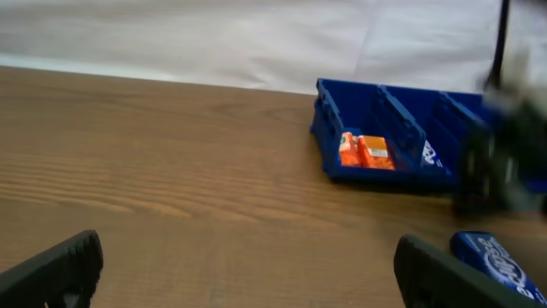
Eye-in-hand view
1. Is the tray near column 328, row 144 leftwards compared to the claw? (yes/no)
no
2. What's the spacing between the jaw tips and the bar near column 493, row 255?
about 30.0 cm
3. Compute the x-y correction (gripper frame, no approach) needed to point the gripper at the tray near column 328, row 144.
9.2 cm to the right, 10.4 cm down
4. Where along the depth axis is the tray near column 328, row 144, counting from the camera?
about 38.8 cm
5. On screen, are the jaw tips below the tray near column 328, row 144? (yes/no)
yes
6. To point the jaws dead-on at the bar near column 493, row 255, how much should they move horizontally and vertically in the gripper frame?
22.1 cm to the right, 14.4 cm down
